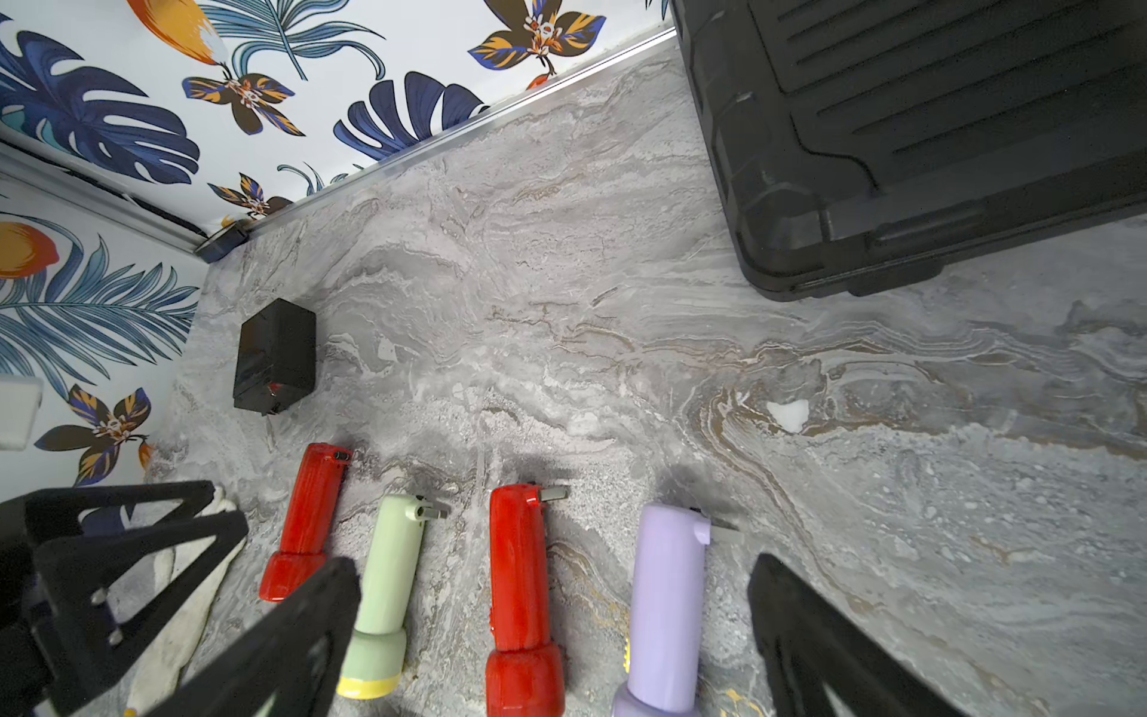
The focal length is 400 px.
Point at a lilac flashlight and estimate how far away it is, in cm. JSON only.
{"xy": [659, 693], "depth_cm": 20.1}
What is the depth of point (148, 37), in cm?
41.8
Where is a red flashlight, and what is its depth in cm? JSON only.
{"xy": [300, 556], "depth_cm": 34.3}
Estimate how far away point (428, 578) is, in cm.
31.6
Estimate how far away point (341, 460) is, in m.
0.37
